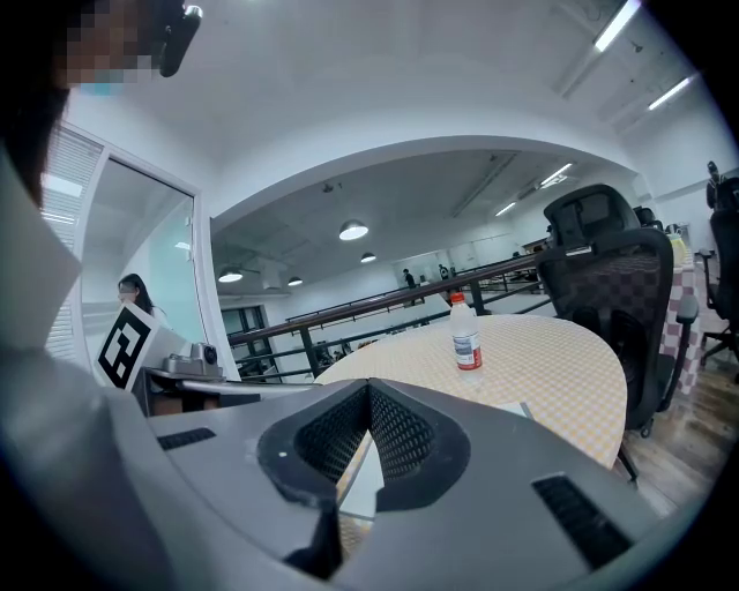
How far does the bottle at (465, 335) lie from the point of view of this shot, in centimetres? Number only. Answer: 37.3
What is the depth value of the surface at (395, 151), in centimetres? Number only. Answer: 122.9
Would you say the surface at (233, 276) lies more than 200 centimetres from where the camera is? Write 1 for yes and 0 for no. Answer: 1
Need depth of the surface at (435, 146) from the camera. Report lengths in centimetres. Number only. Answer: 120.2
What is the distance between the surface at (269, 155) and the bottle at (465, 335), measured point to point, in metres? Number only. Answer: 1.985
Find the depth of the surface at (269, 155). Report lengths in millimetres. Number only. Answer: 1237
